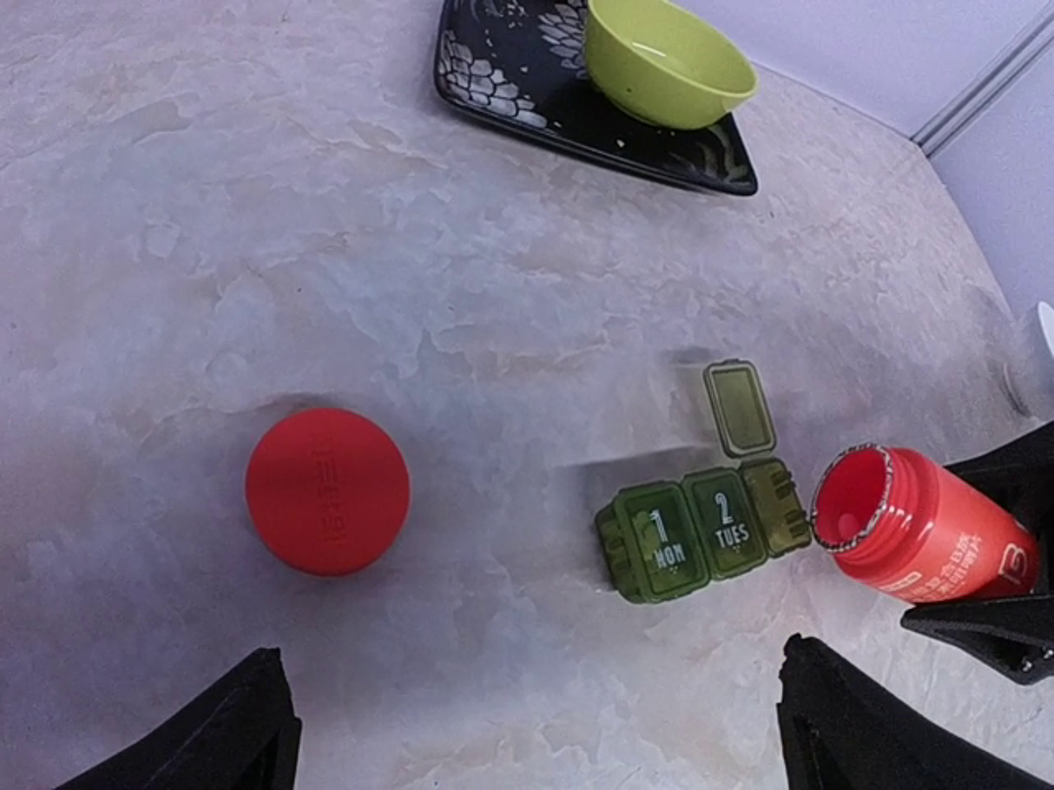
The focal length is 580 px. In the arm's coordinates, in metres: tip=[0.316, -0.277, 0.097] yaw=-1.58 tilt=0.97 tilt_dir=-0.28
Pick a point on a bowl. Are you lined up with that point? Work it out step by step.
Bowl: pixel (652, 41)
Spot straight below the gripper: (432, 675)
Error right in the picture: about 0.111 m
Error up in the picture: about 0.358 m
Picture right, in the arm's axes = (cos(yaw), sin(yaw)) = (cos(-1.58), sin(-1.58)) = (-0.009, -1.000)
Picture up, in the arm's axes = (-sin(yaw), cos(yaw)) = (1.000, -0.009)
Move = error right * picture right + error up * picture up = 0.111 * (-0.009, -1.000) + 0.358 * (1.000, -0.009) = (0.357, -0.114) m
Target = tip + move = (0.316, -0.277) + (0.357, -0.114) = (0.673, -0.391) m
Length of the move = sqrt(0.357^2 + (-0.114)^2) = 0.375 m
Lined up (within 0.02 m)? 0.375 >= 0.02, so no
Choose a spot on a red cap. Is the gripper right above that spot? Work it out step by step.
Red cap: pixel (326, 478)
Spot straight below the gripper: (432, 675)
Error right in the picture: about -0.039 m
Error up in the picture: about 0.058 m
Picture right, in the arm's axes = (cos(yaw), sin(yaw)) = (cos(-1.58), sin(-1.58)) = (-0.009, -1.000)
Picture up, in the arm's axes = (-sin(yaw), cos(yaw)) = (1.000, -0.009)
Move = error right * picture right + error up * picture up = -0.039 * (-0.009, -1.000) + 0.058 * (1.000, -0.009) = (0.058, 0.038) m
Target = tip + move = (0.316, -0.277) + (0.058, 0.038) = (0.374, -0.239) m
Length of the move = sqrt(0.058^2 + 0.038^2) = 0.069 m
Lined up (within 0.02 m)? 0.069 >= 0.02, so no
